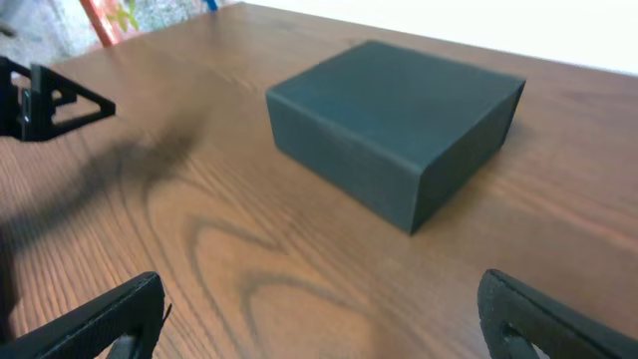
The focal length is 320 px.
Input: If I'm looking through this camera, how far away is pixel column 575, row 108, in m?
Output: roughly 0.419 meters
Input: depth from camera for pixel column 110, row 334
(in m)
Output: roughly 0.074 meters
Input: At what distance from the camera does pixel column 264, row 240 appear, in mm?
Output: roughly 309 millimeters
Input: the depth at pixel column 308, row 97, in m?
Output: roughly 0.337 meters
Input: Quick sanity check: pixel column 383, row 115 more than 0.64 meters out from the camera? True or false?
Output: false
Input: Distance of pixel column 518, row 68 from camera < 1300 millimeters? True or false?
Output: true
